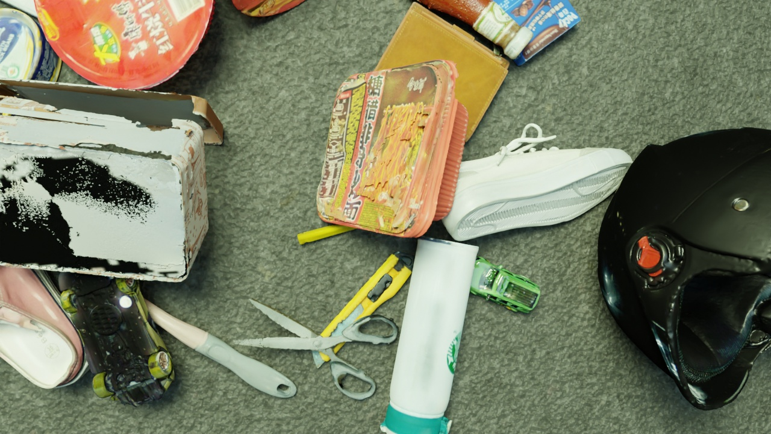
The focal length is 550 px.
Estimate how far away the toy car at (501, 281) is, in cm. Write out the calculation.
Edges: (473, 273), (537, 302)
Real size across the view ≈ 8.0 cm
Size in the image = sqrt((537 - 473)^2 + (302 - 273)^2) = 70 px
Depth = focal length * real size / size in the image = 550 * 8.0 / 70 = 62.9 cm
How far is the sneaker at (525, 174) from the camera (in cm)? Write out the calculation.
Edges: (455, 191), (632, 160)
Real size across the view ≈ 19.8 cm
Size in the image = sqrt((632 - 455)^2 + (191 - 160)^2) = 180 px
Depth = focal length * real size / size in the image = 550 * 19.8 / 180 = 60.5 cm
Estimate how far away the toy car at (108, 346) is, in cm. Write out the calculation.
Edges: (85, 274), (137, 405)
Real size across the view ≈ 13.5 cm
Size in the image = sqrt((137 - 85)^2 + (405 - 274)^2) = 141 px
Depth = focal length * real size / size in the image = 550 * 13.5 / 141 = 52.7 cm
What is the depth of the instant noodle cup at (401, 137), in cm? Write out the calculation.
Edges: (399, 67), (399, 237)
Real size across the view ≈ 16.9 cm
Size in the image = 237 - 67 = 170 px
Depth = focal length * real size / size in the image = 550 * 16.9 / 170 = 54.7 cm
